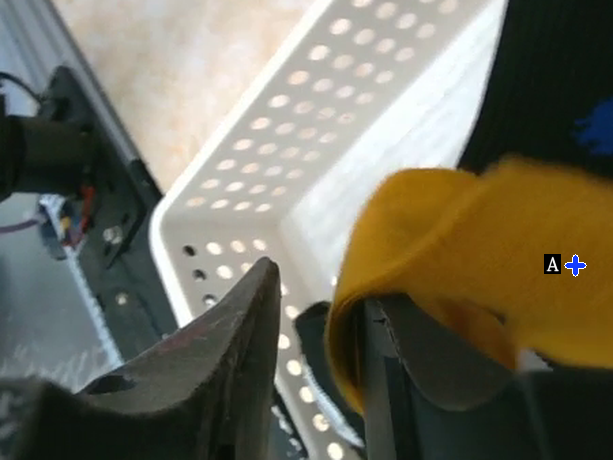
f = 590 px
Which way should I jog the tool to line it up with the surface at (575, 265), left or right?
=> right
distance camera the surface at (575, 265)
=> 12.8 centimetres
